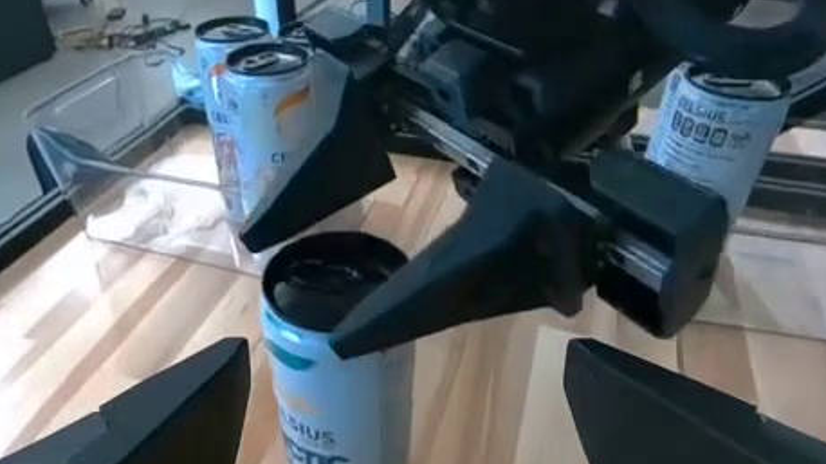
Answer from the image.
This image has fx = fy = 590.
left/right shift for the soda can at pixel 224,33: 10.8 cm to the left
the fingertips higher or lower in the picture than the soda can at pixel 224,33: lower
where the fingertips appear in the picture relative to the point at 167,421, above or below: above
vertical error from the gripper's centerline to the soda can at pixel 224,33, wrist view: 6.8 cm up
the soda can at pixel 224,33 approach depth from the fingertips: 34.2 cm
